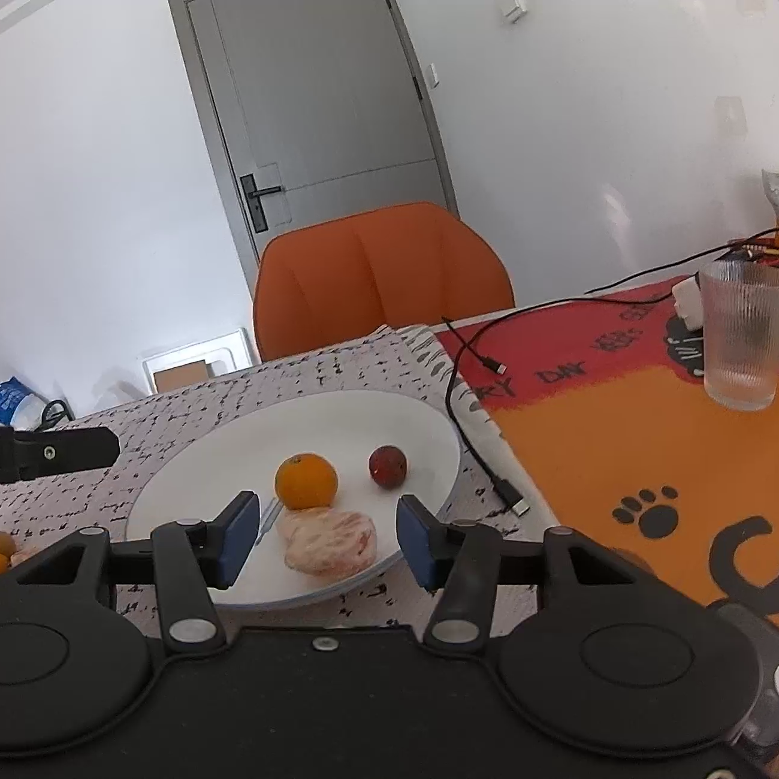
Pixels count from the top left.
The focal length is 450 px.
In the depth comparison of the white plate and the red fruit at pixel [388, 464], the closer one is the red fruit.
The true width of the red fruit at pixel [388, 464] is two centimetres.
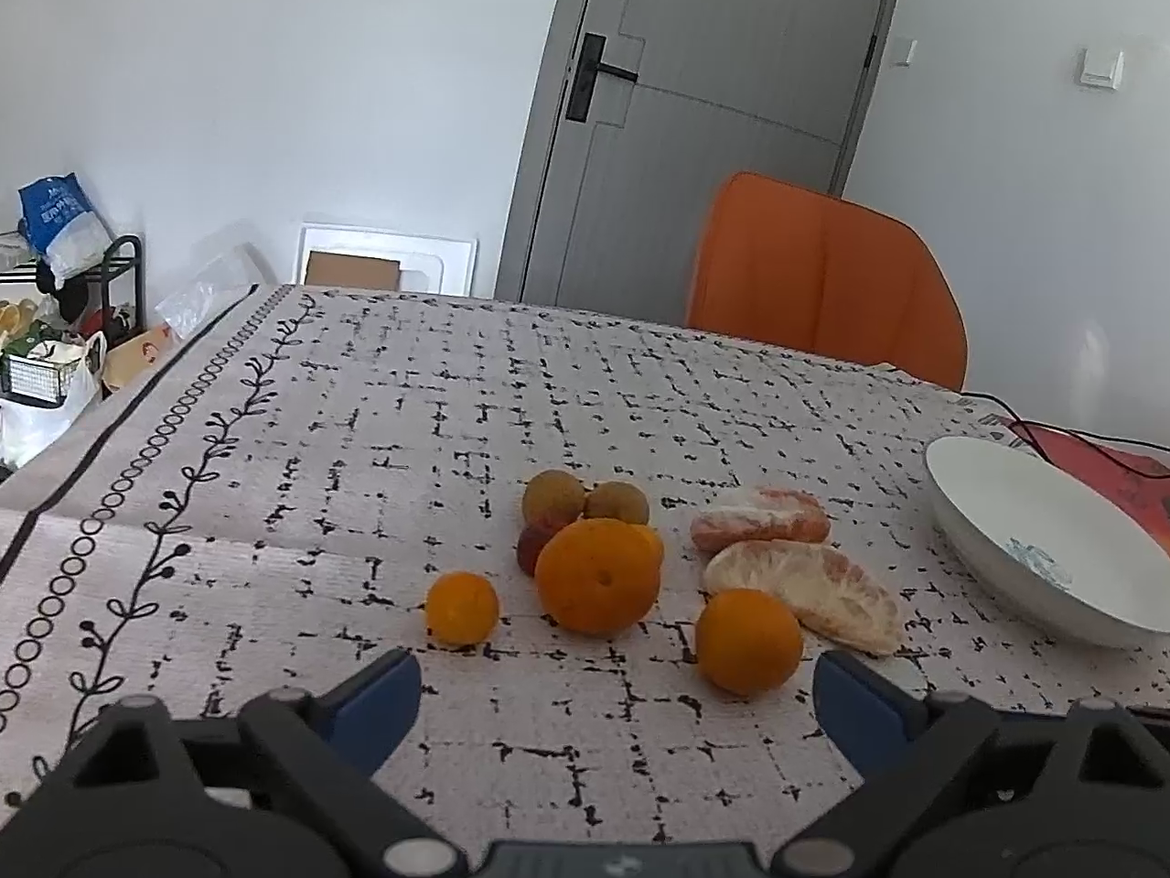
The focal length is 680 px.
In the depth comparison of the white plate and the small orange at pixel [462, 606], the closer one is the small orange.
